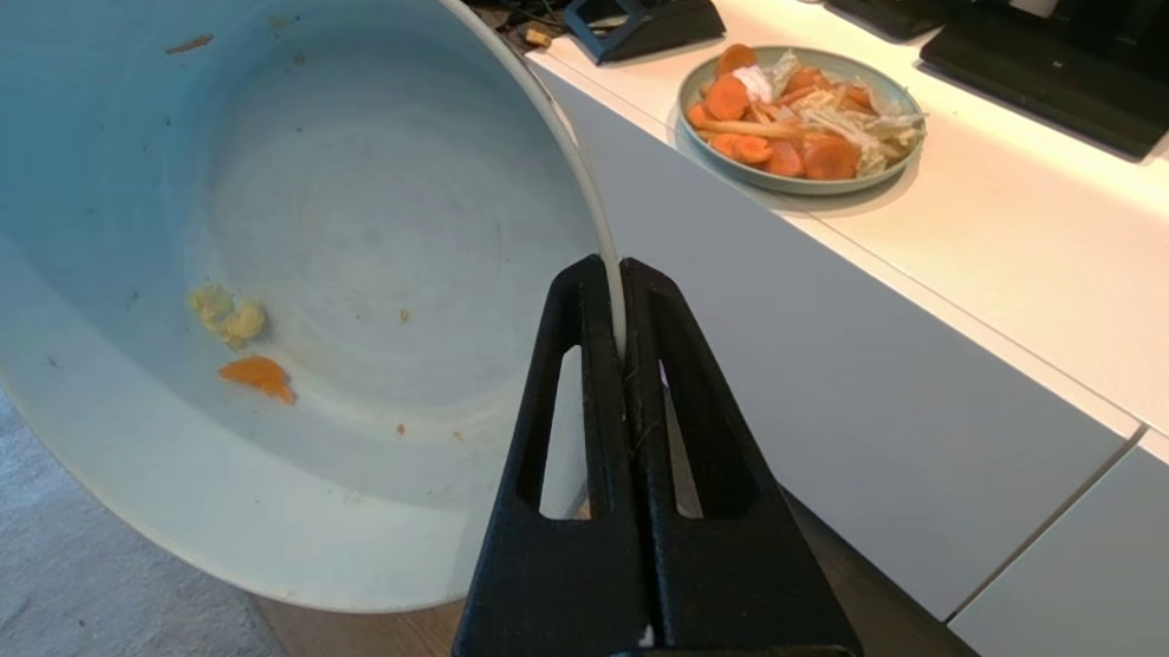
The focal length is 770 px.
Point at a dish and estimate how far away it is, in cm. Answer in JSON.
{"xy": [804, 124], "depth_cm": 58.4}
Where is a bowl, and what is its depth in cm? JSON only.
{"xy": [836, 65], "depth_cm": 67.0}
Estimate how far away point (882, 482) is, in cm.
64.2
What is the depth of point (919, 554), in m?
0.650
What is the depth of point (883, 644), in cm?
77.0
